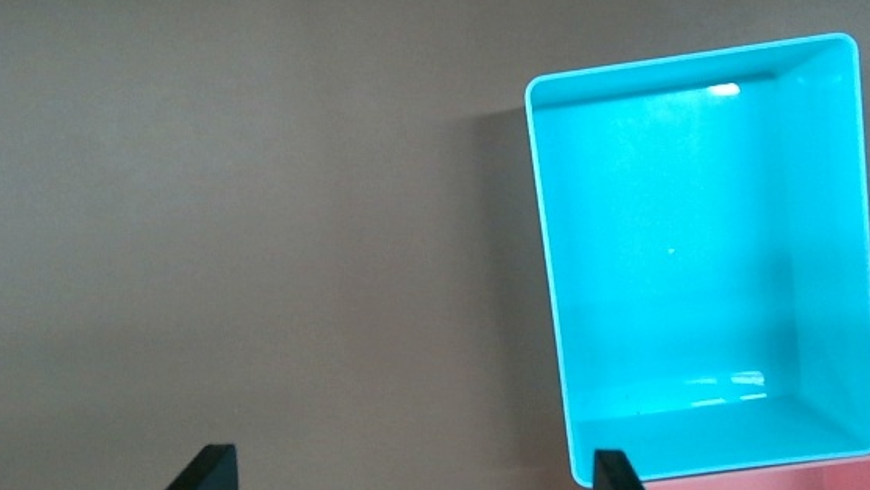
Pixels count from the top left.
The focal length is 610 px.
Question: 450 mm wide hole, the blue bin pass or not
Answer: Yes

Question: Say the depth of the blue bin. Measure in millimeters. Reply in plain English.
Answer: Its depth is about 543 mm.

